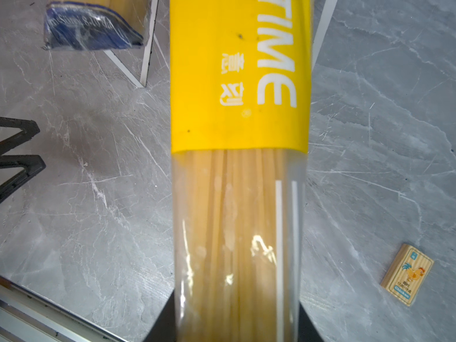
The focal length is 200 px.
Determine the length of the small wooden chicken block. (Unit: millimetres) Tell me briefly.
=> Estimated 59 mm.
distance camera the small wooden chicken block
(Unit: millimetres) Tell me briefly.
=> 237 mm or so.
